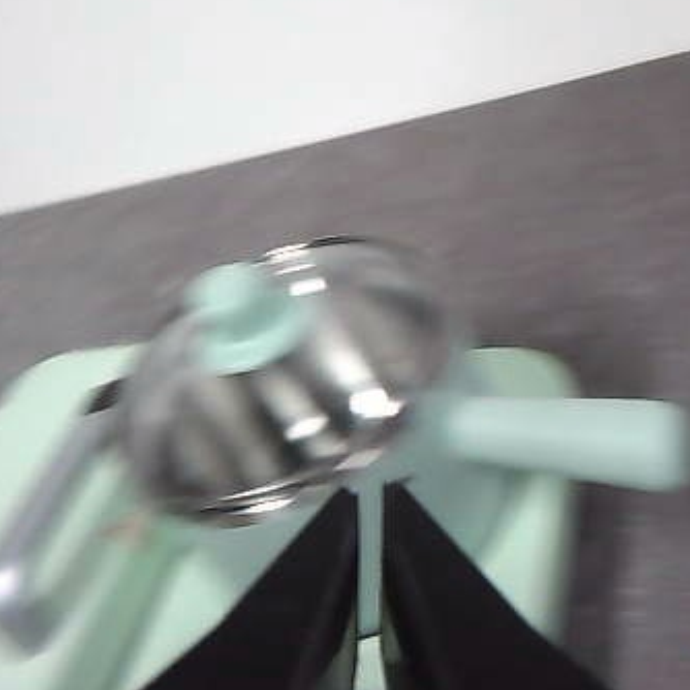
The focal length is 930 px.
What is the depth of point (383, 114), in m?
0.856
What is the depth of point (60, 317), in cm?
82.2
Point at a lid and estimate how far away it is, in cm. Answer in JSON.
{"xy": [281, 374], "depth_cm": 37.3}
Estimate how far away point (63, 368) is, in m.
0.571
